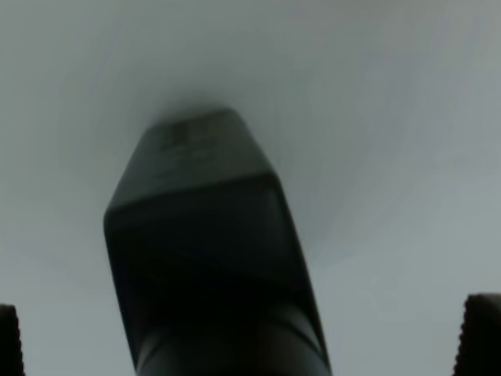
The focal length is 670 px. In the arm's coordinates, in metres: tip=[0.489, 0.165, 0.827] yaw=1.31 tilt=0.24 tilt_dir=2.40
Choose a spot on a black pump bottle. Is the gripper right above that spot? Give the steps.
Black pump bottle: pixel (213, 261)
Spot straight below the gripper: (242, 319)
Offset right in the picture ≈ -0.006 m
Offset up in the picture ≈ 0.013 m
Picture right, in the arm's axes = (cos(yaw), sin(yaw)) = (cos(1.31), sin(1.31)) = (0.258, 0.966)
Picture up, in the arm's axes = (-sin(yaw), cos(yaw)) = (-0.966, 0.258)
Move = offset right × picture right + offset up × picture up = -0.006 × (0.258, 0.966) + 0.013 × (-0.966, 0.258) = (-0.014, -0.002) m
New position = tip + move = (0.489, 0.165) + (-0.014, -0.002) = (0.475, 0.163) m
Length of the move = √((-0.014)² + (-0.002)²) = 0.014 m
Lined up (within 0.02 m)? 0.014 < 0.02, so yes
